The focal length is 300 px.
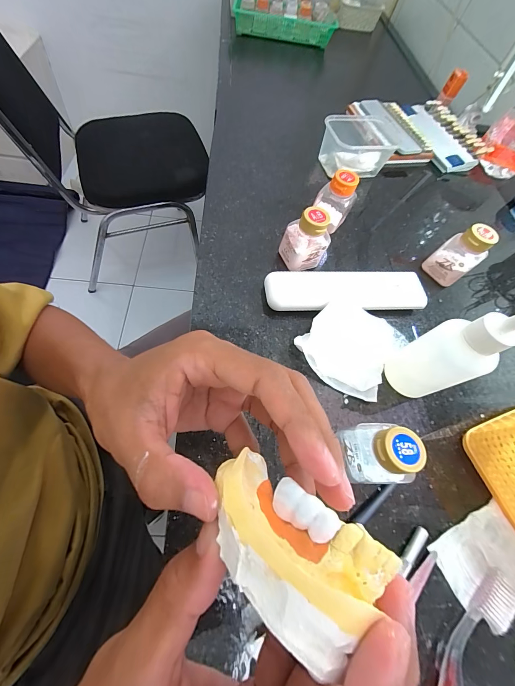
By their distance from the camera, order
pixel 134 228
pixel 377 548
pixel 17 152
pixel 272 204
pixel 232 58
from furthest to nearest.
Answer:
pixel 17 152 > pixel 134 228 > pixel 232 58 > pixel 272 204 > pixel 377 548

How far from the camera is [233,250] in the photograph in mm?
359

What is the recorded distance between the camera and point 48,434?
0.332 metres

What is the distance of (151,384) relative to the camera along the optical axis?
0.150 m

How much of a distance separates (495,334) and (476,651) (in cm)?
22.3

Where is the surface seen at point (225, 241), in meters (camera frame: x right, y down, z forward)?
(-0.043, -0.133, 0.362)

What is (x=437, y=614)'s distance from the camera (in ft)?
0.866

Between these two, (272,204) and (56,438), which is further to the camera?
(272,204)

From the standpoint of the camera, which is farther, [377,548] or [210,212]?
[210,212]

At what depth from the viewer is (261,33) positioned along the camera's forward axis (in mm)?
752

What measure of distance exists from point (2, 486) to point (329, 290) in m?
0.356

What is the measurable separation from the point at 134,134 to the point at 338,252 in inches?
36.03

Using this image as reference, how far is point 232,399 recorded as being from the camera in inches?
6.81

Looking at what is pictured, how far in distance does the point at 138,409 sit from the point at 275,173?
1.370 feet

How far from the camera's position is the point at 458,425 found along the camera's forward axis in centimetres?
32.7

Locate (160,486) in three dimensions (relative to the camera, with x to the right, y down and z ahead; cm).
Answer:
(-3.9, 5.3, 12.1)

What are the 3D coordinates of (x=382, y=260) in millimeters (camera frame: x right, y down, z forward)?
(159, -115, 399)

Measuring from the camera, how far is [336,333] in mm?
328

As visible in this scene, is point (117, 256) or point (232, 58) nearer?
point (232, 58)

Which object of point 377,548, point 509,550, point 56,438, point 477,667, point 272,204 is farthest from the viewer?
point 272,204

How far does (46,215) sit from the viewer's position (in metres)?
1.143

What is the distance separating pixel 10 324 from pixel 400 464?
34.0cm

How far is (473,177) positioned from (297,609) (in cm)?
72.3
